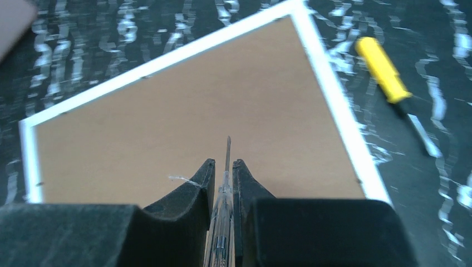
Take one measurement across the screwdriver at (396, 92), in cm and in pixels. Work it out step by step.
Actual size ≈ 15.4 cm
Endpoints: (361, 38), (438, 157)
Size in the image = √((438 − 361)² + (157 − 38)²) = 142 px
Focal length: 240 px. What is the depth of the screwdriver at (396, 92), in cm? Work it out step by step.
Distance = focal length × actual size / size in the image = 240 × 15.4 / 142 = 26.0 cm
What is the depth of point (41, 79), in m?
0.41
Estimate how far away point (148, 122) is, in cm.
32.1
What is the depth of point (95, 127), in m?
0.34
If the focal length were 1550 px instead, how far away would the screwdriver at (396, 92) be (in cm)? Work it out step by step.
Distance = focal length × actual size / size in the image = 1550 × 15.4 / 142 = 168.1 cm
